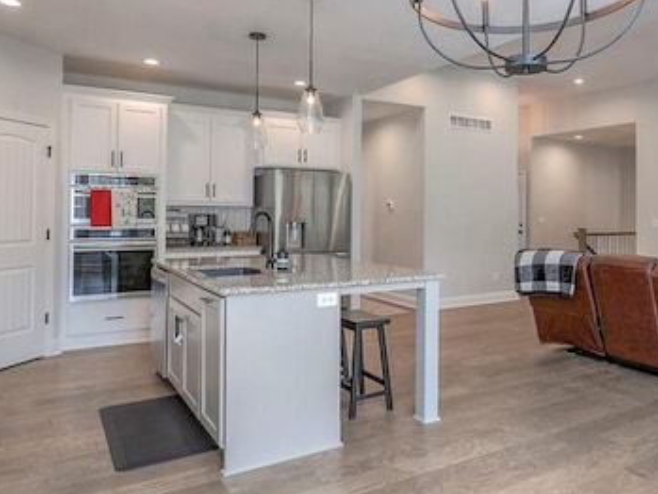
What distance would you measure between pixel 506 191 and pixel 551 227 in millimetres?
2372

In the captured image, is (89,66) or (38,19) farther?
(89,66)

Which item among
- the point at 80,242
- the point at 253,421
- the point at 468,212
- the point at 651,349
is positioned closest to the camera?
the point at 253,421

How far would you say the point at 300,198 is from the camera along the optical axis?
6.38 meters

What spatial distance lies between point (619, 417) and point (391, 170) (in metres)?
5.14

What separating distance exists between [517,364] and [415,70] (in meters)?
2.89

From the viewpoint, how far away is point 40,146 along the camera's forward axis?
17.1 feet

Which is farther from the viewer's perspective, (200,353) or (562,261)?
(562,261)

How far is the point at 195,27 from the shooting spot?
4.35m

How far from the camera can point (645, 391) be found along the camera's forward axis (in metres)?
3.79

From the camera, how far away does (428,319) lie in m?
3.41

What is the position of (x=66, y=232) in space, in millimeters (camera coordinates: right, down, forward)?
(-2278, -150, 5479)

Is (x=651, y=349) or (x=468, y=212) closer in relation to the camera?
(x=651, y=349)

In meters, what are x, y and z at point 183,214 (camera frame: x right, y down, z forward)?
(-1.52, -0.38, 6.43)

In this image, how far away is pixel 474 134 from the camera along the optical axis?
7370mm

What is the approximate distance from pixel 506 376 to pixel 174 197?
3706 millimetres

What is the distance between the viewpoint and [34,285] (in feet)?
17.2

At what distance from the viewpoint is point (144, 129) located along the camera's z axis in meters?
5.69

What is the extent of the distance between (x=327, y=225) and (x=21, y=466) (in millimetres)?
3912

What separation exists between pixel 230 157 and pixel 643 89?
220 inches

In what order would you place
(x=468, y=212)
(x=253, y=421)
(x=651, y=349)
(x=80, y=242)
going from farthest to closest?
(x=468, y=212) > (x=80, y=242) > (x=651, y=349) > (x=253, y=421)

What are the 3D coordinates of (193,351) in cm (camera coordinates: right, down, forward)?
(-75, 59, 350)

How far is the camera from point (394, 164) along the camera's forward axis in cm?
783
